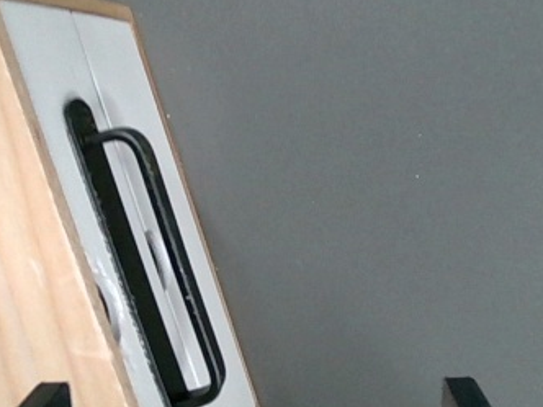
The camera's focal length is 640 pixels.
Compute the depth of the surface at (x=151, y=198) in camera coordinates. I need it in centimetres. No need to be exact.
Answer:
35 cm
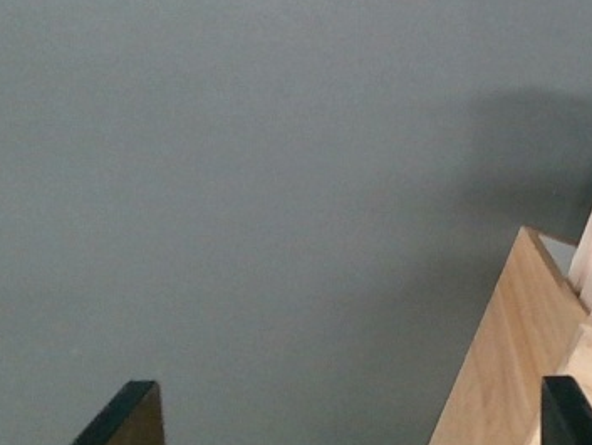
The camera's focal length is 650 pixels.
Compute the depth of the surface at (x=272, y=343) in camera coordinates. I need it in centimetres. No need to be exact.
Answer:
64 cm
